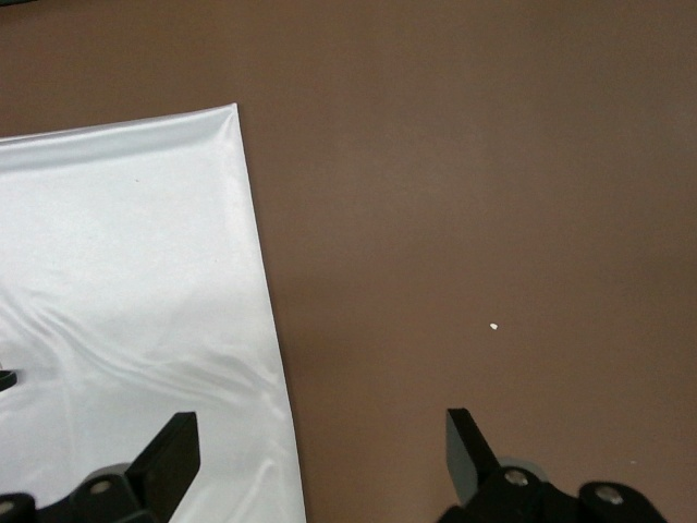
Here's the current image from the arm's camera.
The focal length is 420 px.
Question: What's the depth to the point at (100, 228)? No need to be exact.
Answer: 56 cm

Question: What depth does the camera see the point at (477, 136) at? No need to be exact.
Answer: 57 cm

Question: How far does the camera sit from the point at (545, 394)? No need to be exact.
Answer: 60 cm

Question: camera to the point at (447, 208) distance pls
No need to be exact.
Answer: 58 cm

Question: depth of the point at (478, 228)
No need to be exact.
Answer: 58 cm

